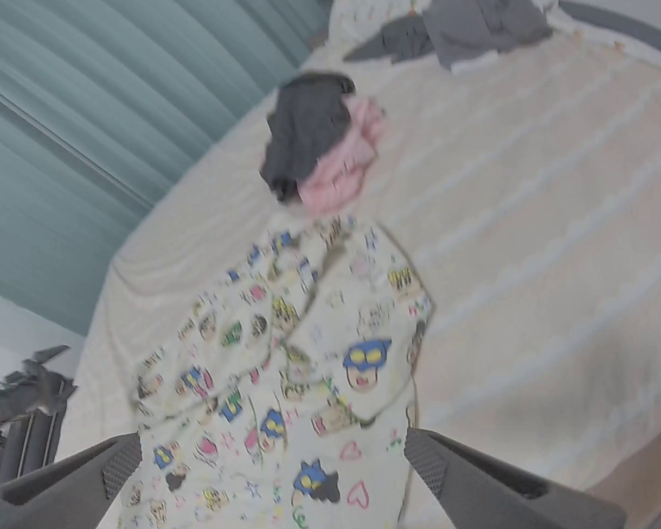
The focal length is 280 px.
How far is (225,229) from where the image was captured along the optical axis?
0.642m

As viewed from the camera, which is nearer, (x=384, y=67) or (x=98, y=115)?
(x=384, y=67)

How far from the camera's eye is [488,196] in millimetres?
320

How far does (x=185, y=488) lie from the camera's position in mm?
285

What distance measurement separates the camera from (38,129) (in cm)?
95.8

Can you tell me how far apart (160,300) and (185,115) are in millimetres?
1189

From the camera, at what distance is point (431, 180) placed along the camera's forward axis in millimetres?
378

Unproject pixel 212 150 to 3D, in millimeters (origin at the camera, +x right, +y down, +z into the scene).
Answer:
(-513, -534, 1170)

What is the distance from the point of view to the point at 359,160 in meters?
0.441

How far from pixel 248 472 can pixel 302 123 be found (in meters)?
0.536

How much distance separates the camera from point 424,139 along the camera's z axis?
0.429m

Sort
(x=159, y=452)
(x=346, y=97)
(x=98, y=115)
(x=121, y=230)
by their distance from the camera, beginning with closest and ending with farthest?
(x=159, y=452)
(x=346, y=97)
(x=98, y=115)
(x=121, y=230)

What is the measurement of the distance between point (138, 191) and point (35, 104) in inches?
32.17

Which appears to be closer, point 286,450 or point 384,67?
point 286,450

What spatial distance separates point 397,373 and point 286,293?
18.6cm

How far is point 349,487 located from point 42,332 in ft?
9.417

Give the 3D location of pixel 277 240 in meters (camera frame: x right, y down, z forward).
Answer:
(-0.079, -0.037, 0.425)

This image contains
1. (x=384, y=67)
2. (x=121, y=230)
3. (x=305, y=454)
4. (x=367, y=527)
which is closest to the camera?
(x=367, y=527)

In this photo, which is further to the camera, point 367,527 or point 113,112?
point 113,112

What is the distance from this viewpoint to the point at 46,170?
3.619 feet

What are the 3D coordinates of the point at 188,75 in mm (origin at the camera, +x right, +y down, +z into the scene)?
(-673, -1013, 1198)

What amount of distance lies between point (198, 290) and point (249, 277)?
0.189 meters

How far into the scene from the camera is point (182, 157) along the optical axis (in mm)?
1447
